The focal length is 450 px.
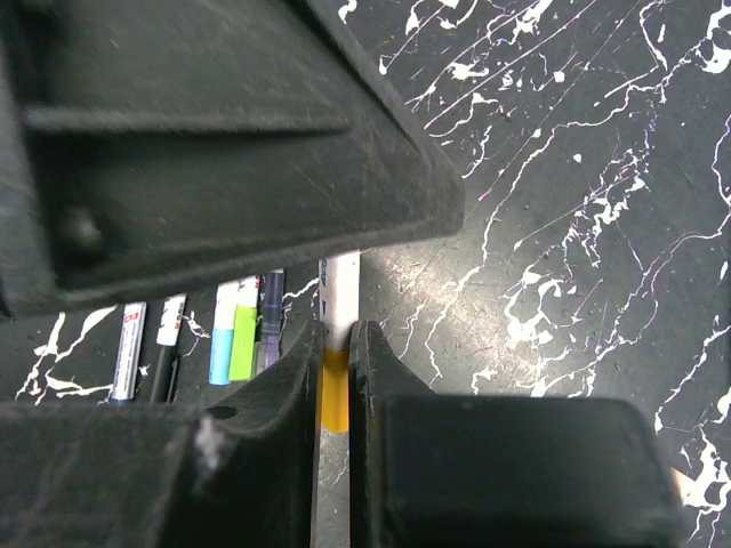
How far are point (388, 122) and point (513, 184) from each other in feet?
0.616

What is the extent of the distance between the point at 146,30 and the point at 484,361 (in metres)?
0.224

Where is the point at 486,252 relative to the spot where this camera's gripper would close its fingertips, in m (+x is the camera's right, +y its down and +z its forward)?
(0.075, -0.031, 0.103)

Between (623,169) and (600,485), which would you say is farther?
(623,169)

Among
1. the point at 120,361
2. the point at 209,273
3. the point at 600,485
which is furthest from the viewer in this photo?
the point at 120,361

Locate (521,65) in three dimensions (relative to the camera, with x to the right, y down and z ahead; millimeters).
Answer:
(90, -123, 258)

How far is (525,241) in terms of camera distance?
0.827 feet

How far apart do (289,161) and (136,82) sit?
26 mm

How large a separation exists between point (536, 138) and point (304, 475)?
24.0 cm

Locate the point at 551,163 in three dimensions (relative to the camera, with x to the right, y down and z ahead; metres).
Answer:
(0.105, -0.065, 0.254)

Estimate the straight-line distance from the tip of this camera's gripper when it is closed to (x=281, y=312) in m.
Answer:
0.106

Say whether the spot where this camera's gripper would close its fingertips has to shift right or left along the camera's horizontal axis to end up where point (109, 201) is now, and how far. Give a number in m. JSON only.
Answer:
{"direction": "left", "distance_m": 0.031}

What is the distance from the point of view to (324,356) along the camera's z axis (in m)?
0.142

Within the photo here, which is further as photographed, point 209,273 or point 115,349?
point 115,349

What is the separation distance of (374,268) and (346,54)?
0.591ft

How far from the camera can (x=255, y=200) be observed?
77 millimetres

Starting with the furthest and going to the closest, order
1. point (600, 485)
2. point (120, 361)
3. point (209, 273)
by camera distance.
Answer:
point (120, 361) → point (209, 273) → point (600, 485)

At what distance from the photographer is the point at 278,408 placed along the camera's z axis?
7.5 cm

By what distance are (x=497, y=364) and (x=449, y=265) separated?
0.061 metres

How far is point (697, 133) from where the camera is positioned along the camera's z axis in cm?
25.4

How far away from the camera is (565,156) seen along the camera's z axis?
254 millimetres

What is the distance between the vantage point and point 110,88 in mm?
64

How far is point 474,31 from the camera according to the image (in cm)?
26.0

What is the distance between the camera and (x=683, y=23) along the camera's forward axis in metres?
0.257

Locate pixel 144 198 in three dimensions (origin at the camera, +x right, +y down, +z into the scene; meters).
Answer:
(-0.034, -0.012, 0.069)

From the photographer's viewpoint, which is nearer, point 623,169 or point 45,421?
point 45,421

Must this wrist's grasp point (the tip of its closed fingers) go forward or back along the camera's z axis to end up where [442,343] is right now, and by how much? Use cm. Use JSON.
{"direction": "forward", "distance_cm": 10.1}
